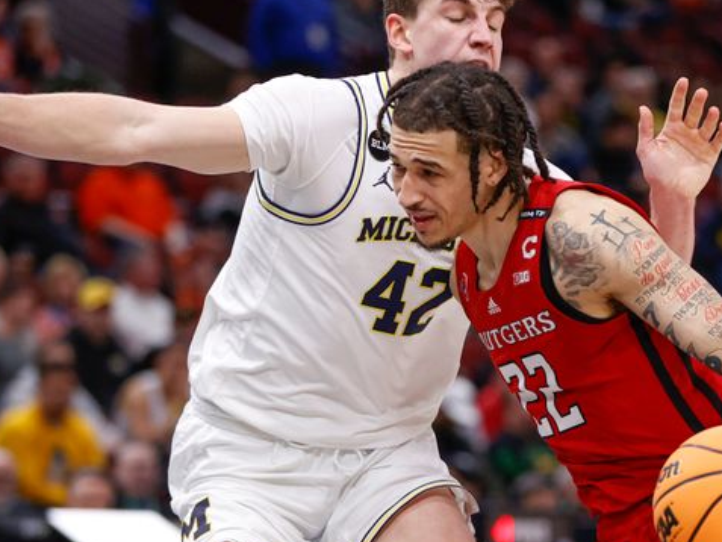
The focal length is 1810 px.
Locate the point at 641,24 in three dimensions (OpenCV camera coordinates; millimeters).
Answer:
(3150, -2768, 20282)

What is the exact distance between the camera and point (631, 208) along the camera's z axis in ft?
14.6

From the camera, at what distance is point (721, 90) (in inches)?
760

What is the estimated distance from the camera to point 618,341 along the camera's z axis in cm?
444

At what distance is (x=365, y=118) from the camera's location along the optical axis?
4897 mm

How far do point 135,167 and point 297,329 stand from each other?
28.7 feet

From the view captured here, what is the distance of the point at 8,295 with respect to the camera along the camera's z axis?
11.2 meters

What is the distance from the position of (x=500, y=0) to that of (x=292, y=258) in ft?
2.99

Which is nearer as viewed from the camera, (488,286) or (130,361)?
(488,286)

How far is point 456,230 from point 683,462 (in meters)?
0.82

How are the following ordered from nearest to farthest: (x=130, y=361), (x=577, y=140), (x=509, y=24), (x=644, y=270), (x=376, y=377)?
(x=644, y=270) → (x=376, y=377) → (x=130, y=361) → (x=577, y=140) → (x=509, y=24)

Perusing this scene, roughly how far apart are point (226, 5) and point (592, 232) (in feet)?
47.1

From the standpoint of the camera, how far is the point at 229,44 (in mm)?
18465

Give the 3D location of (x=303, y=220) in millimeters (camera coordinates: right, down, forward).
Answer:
(-156, -138, 4931)

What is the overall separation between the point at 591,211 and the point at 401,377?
35.9 inches

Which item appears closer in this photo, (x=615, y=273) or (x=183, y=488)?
(x=615, y=273)

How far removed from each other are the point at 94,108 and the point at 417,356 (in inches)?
46.0

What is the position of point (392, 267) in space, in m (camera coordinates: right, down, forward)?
(0.09, -0.01, 4.93)

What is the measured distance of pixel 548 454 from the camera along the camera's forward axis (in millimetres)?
12002

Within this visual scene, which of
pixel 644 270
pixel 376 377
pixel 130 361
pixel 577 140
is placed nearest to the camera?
pixel 644 270

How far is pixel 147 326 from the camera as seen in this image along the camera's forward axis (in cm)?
1183

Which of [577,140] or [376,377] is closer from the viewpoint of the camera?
[376,377]

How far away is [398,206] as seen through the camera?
4.89 m
